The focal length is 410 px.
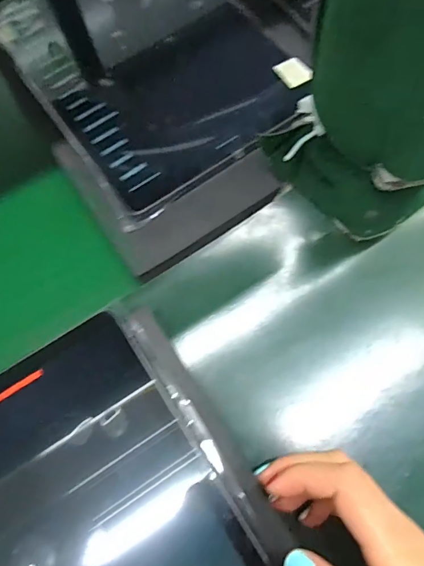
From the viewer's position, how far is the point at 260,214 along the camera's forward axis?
0.914 ft

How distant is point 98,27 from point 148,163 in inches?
5.66

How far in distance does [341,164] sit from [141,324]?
14.5cm

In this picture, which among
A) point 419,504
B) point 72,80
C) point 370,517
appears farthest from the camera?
point 419,504

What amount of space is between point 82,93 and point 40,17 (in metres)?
0.095

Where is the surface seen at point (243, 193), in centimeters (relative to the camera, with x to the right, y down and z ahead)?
(2.1, -6.0, 28.0)

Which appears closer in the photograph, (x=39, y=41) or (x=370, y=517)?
(x=370, y=517)

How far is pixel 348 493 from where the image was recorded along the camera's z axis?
0.573 ft

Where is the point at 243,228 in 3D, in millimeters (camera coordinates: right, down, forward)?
(22, -36, 278)

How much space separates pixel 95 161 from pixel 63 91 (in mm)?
70

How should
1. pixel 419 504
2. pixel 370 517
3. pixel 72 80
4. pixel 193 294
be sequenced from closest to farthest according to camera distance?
1. pixel 370 517
2. pixel 193 294
3. pixel 72 80
4. pixel 419 504

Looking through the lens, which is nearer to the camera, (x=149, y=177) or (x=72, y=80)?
(x=149, y=177)

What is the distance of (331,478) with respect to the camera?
7.11 inches

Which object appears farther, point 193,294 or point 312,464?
point 193,294

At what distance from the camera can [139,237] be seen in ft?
0.879

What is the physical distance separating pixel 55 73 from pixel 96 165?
94mm

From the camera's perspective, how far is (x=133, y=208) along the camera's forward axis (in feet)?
0.881

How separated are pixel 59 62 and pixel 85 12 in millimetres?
55

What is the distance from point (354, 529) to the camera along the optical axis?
16.9 centimetres

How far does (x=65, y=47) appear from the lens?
13.06 inches

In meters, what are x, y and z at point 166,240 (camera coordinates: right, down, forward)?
(-0.030, -0.027, 0.270)

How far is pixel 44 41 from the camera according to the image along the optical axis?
1.099ft

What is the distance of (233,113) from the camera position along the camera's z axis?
0.295 meters
